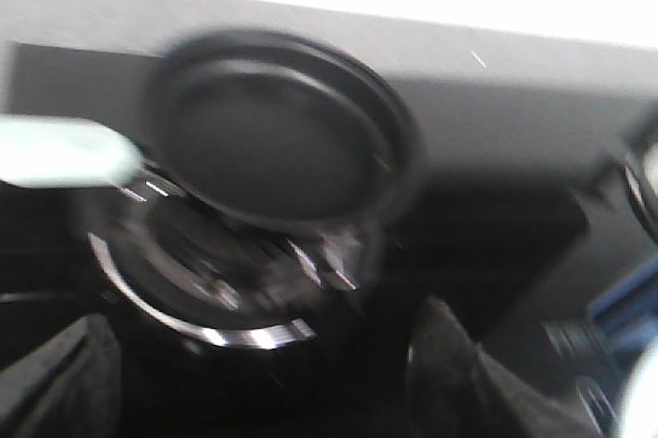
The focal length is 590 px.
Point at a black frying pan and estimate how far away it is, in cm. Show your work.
Pixel: (273, 127)
Endpoints: (148, 106), (420, 160)
Apparent size = sqrt((420 - 148)^2 + (160 - 106)^2) = 277 px
Real size ≈ 15.3 cm
Distance = focal length * real size / apparent size = 590 * 15.3 / 277 = 32.6 cm
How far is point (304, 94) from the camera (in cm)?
37.4
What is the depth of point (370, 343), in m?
0.355
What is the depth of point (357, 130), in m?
0.367
